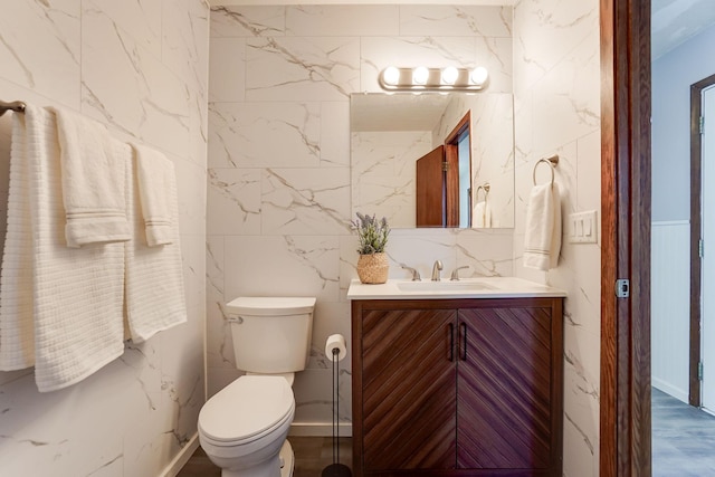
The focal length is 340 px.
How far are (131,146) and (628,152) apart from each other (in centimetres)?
167

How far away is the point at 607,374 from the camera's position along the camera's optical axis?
1.17 meters

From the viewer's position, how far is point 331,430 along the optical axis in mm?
1914

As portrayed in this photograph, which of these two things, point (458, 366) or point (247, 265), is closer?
point (458, 366)

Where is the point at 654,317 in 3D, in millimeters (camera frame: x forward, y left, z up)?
(2387, -2093, -560)

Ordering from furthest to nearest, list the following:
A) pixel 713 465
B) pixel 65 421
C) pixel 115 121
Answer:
pixel 713 465 → pixel 115 121 → pixel 65 421

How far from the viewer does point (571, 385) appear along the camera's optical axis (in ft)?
4.55

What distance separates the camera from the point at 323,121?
6.35 feet

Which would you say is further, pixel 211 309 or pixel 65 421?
pixel 211 309

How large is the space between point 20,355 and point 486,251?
194 cm

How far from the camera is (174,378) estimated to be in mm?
1617

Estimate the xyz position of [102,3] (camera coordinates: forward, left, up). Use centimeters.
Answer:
(115, 87, 80)

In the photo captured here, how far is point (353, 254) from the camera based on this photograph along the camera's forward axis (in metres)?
1.94

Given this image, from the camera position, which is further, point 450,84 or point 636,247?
point 450,84

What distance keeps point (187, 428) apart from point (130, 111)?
1514mm

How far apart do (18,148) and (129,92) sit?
23.4 inches

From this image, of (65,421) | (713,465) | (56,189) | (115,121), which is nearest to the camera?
(56,189)

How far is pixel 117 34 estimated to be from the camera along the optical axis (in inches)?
48.3

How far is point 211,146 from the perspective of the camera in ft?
6.34

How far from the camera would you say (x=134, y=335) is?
110cm

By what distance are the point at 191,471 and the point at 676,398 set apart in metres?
2.97

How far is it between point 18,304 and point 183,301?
0.60 m

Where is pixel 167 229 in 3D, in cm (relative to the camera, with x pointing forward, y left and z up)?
(123, 69, 3)
